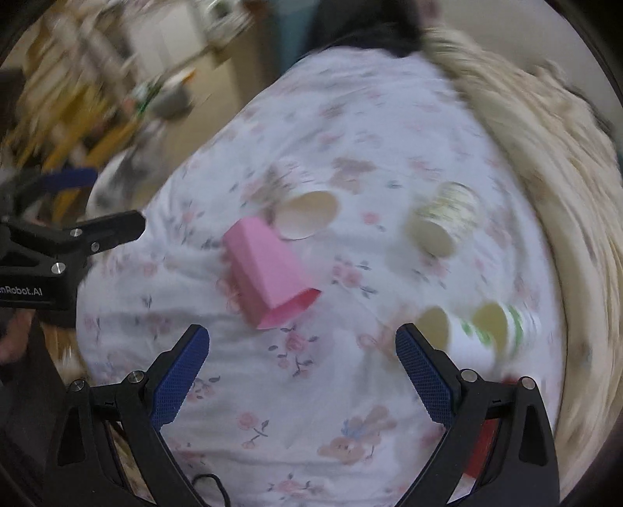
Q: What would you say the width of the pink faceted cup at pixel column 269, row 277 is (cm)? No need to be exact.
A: That'd be about 6 centimeters.
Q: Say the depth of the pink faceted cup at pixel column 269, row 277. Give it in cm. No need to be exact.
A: Looks like 19 centimeters.
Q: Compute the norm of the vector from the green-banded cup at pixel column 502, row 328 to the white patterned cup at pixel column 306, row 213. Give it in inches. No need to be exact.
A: Best guess: 9 inches.
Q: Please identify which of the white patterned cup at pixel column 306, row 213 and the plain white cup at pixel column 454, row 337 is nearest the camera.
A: The plain white cup is closest.
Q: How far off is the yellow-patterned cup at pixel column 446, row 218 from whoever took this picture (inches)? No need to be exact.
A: Its depth is about 8 inches.
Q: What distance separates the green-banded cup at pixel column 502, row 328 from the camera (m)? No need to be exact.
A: 0.16 meters or so.
